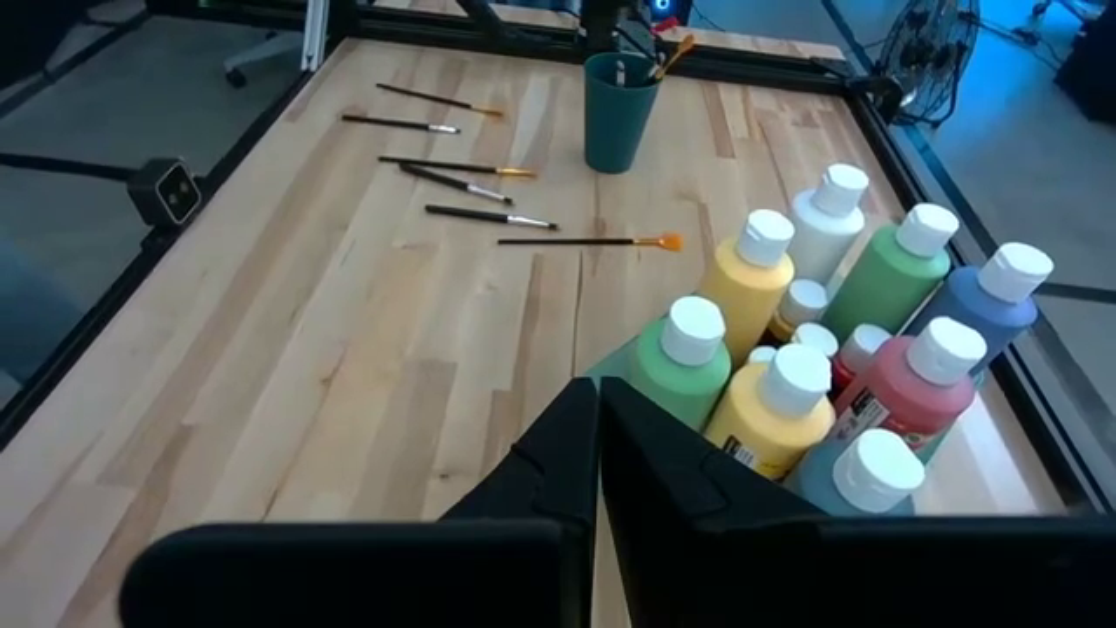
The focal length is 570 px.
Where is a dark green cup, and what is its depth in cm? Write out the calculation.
Pixel: (618, 105)
Endpoints: (620, 53), (620, 171)
Size in pixels = 171 − 53 = 118 px
Actual size ≈ 12.0 cm
Distance = focal length × actual size / size in pixels = 570 × 12.0 / 118 = 58.0 cm
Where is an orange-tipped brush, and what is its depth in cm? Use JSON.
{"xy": [668, 241], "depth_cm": 55.7}
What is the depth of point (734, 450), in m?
0.28
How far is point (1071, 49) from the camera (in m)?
3.22
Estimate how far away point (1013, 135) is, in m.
2.62
